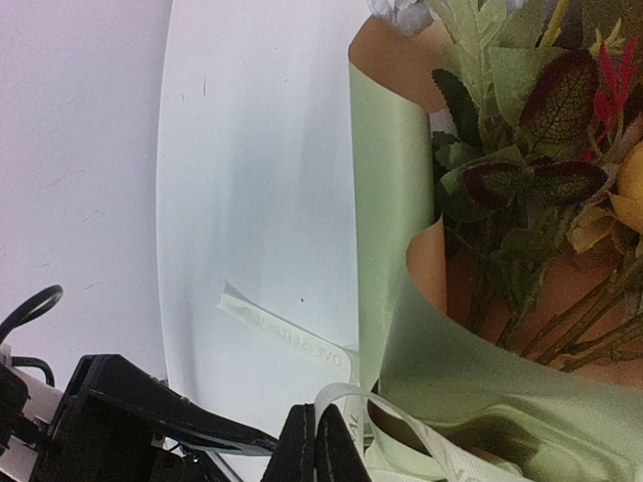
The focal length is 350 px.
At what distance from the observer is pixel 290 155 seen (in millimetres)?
266

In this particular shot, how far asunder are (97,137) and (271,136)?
0.32m

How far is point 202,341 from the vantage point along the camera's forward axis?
0.43 metres

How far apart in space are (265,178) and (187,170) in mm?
164

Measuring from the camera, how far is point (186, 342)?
18.63 inches

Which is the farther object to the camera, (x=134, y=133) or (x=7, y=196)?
(x=134, y=133)

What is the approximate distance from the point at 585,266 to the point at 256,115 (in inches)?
10.55

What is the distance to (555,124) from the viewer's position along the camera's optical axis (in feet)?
0.29

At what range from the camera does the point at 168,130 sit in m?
0.44

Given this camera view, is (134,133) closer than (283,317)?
No

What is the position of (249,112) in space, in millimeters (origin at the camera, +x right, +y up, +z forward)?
(-64, 116, 298)

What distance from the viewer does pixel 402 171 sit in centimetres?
10.7

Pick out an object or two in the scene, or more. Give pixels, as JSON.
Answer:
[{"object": "ribbon", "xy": [344, 394]}]

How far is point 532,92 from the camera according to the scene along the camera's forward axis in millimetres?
85

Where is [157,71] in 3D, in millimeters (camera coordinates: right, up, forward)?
(-251, 262, 460)

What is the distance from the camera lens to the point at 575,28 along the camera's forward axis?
0.07m

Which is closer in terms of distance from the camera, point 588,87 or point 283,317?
point 588,87
